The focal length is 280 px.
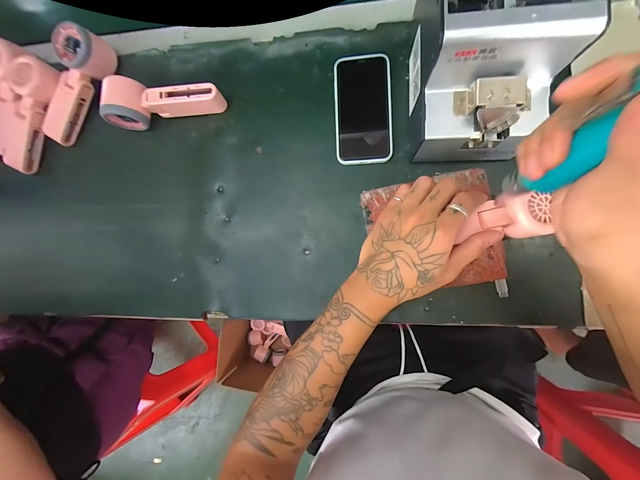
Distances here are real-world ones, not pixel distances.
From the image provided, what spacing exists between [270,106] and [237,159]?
0.091m

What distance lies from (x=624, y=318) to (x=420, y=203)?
0.594ft

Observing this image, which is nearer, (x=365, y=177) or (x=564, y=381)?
(x=365, y=177)

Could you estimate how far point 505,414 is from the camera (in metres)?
0.413

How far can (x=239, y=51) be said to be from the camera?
0.406 meters

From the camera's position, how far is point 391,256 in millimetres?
286

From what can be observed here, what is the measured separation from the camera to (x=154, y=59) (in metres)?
0.409

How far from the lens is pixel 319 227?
1.288 feet

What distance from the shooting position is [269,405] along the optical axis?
1.021ft

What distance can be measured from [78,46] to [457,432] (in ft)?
2.303

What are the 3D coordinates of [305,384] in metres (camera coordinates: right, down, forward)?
(-0.015, 0.157, 0.301)

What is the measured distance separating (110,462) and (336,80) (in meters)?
1.541

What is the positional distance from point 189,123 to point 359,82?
0.821 ft

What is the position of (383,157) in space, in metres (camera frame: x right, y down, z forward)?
(0.085, -0.111, 0.374)

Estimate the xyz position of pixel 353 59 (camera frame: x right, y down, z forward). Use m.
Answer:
(0.045, -0.247, 0.378)

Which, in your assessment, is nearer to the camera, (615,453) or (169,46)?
(169,46)

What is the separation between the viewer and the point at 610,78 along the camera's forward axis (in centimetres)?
15.4

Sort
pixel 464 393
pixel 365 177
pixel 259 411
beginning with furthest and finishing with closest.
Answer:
pixel 464 393, pixel 365 177, pixel 259 411

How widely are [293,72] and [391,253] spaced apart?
297 millimetres

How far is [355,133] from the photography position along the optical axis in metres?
0.382

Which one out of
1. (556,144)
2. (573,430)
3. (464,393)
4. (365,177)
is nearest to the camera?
(556,144)

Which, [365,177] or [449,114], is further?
[365,177]

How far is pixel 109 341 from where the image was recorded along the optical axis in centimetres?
58.2
